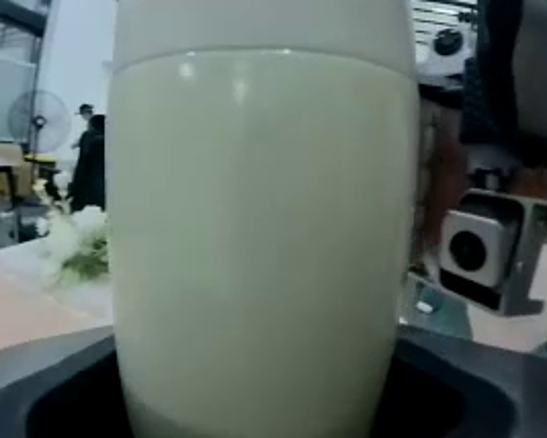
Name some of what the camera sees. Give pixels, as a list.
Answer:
- cream plastic bottle (255, 265)

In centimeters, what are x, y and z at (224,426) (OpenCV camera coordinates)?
(-1.5, 7.1, 9.6)

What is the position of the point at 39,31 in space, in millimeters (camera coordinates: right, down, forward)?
(-3692, -2885, 3542)

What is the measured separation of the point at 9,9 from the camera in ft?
9.368

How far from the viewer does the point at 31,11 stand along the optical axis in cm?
322.6

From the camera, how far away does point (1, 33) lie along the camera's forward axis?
293.0 cm

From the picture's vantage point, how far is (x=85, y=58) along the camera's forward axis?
426.2cm

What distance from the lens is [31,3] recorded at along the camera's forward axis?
10.567 feet

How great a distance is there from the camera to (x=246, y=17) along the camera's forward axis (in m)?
0.071

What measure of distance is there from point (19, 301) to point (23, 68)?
525.4cm

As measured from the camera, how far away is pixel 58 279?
420mm

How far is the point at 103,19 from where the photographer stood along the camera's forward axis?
4.331 meters
